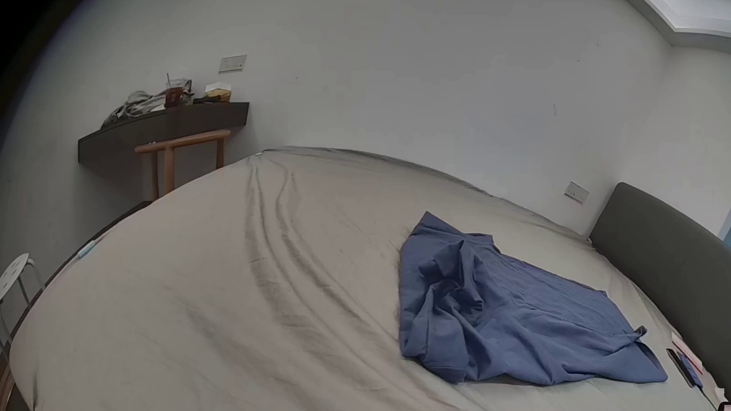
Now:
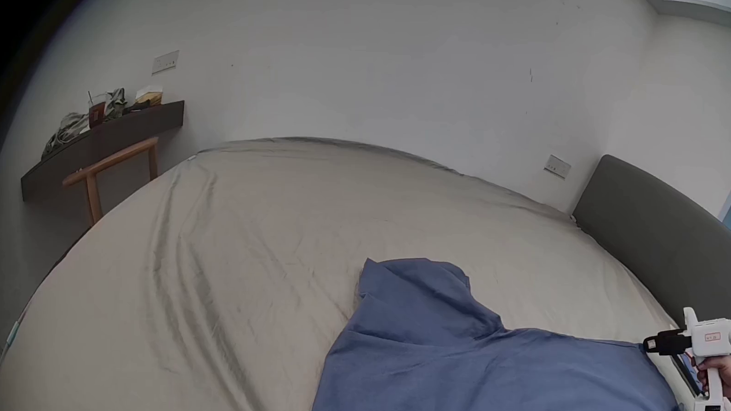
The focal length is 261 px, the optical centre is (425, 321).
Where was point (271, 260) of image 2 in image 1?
[358, 229]
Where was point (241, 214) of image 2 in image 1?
[325, 199]
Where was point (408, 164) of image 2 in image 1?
[446, 183]
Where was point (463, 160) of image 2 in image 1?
[493, 183]
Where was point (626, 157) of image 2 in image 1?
[639, 185]
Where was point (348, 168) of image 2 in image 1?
[399, 180]
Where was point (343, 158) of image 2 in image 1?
[393, 172]
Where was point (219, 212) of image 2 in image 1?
[305, 195]
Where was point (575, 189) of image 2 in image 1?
[592, 213]
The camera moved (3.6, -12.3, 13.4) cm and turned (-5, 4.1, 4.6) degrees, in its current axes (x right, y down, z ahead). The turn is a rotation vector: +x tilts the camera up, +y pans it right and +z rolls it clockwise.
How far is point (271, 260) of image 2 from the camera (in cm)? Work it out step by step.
Same point in image 1: (358, 229)
Lens distortion: too large to triangulate
Estimated depth ~ 31.9 cm
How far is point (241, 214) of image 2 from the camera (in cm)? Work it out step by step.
Same point in image 1: (325, 199)
Lens distortion: too large to triangulate
Estimated depth ~ 38.3 cm
